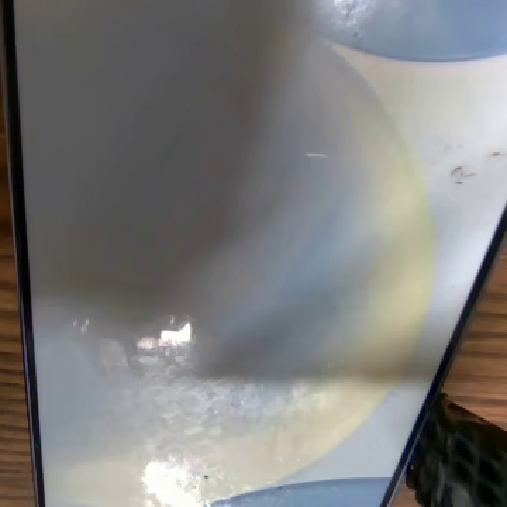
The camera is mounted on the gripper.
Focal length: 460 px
vertical offset, wrist-cam image, gripper line to the phone
Answer: 5.5 cm up relative to the gripper axis.
Give the horizontal offset in the image from the fingertips to the phone.
Answer: 1.3 cm to the right, approximately.
